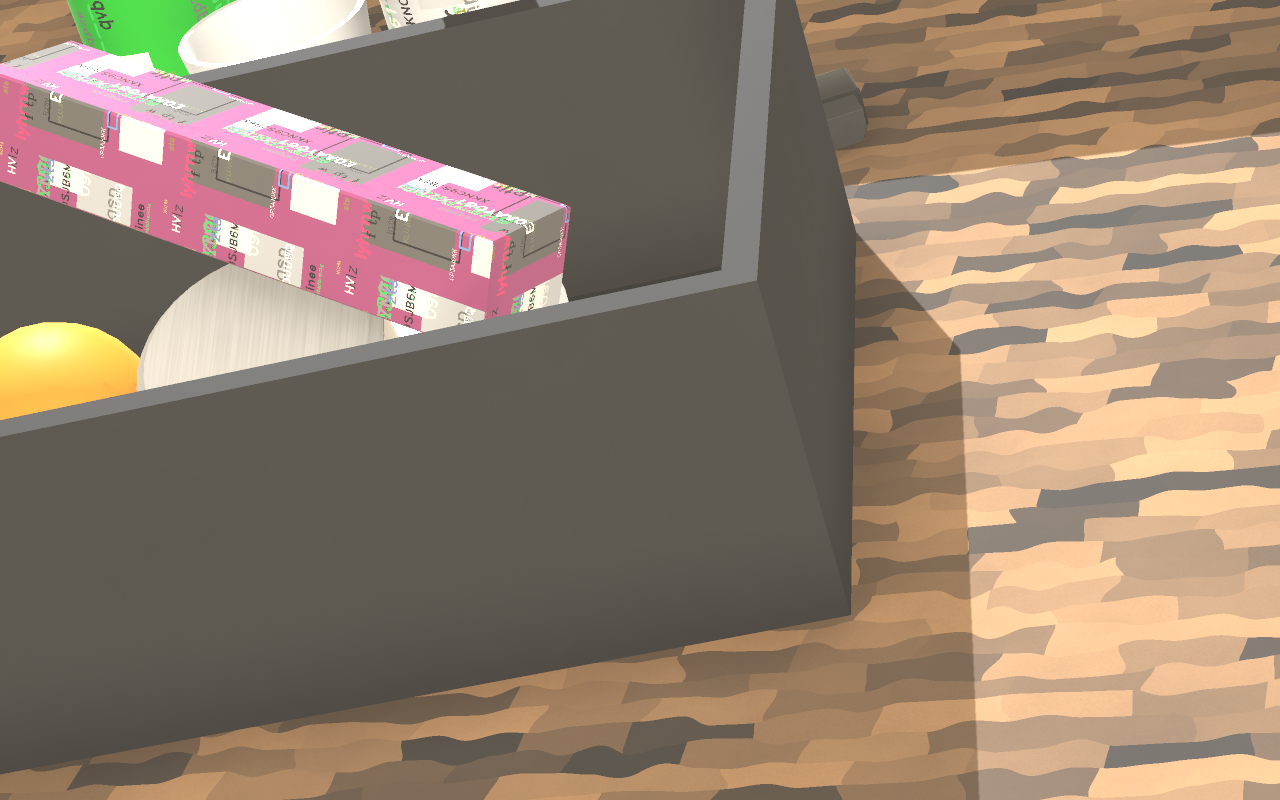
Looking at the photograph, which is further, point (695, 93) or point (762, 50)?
point (695, 93)

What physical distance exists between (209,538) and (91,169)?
0.145 m

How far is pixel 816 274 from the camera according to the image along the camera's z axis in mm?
1119

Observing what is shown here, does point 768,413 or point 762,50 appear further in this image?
point 762,50

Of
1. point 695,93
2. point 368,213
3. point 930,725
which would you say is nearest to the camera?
point 930,725

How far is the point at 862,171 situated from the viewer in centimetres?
130.4

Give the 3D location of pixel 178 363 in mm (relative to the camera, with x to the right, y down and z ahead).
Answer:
(-150, -12, 1091)

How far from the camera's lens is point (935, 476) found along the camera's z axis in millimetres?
1094

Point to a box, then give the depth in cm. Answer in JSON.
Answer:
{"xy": [276, 191], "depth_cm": 106.8}

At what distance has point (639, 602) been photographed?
103.9 cm

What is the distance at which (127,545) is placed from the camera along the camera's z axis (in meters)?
1.040

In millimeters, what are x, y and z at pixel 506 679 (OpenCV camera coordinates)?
(-42, 88, 1056)

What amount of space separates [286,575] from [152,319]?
0.270 m

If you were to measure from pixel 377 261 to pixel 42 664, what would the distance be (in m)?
0.167

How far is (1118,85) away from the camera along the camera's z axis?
1.310m

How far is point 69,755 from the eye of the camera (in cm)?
108.2

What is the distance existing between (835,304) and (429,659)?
7.95 inches

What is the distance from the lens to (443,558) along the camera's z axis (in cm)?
103.5
